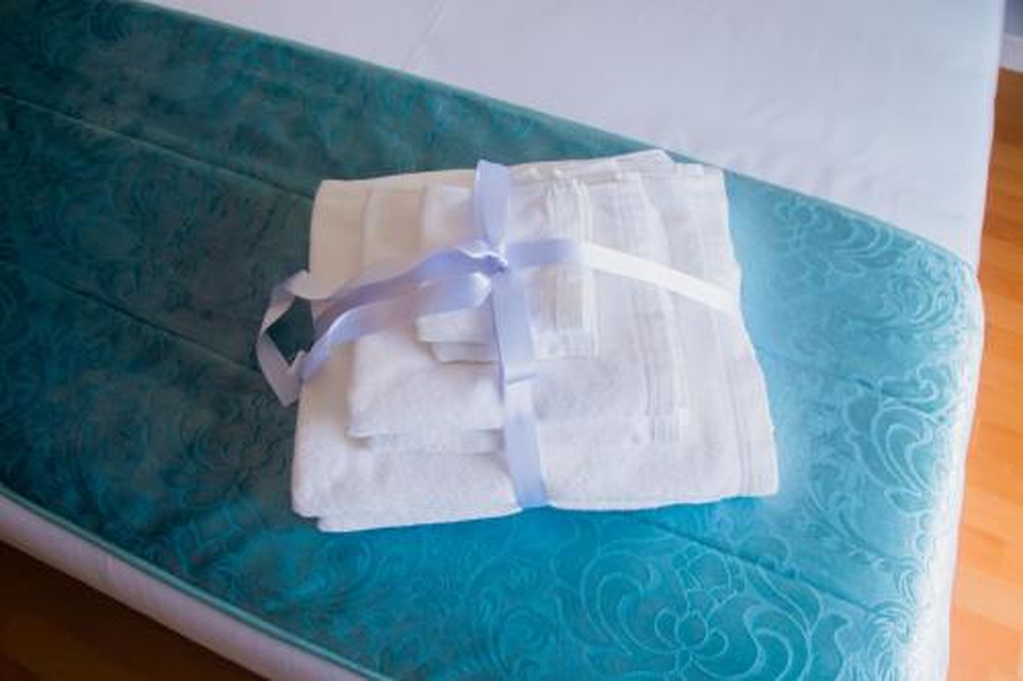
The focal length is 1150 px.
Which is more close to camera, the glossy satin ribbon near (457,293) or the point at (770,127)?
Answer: The glossy satin ribbon near (457,293)
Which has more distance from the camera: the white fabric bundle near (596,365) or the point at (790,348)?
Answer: The point at (790,348)
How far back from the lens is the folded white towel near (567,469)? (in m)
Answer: Around 0.88 metres
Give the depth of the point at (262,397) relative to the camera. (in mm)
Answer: Around 1004 millimetres
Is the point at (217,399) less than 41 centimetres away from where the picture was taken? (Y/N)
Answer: N
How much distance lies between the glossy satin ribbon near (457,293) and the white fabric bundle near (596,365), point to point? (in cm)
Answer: Around 12 centimetres
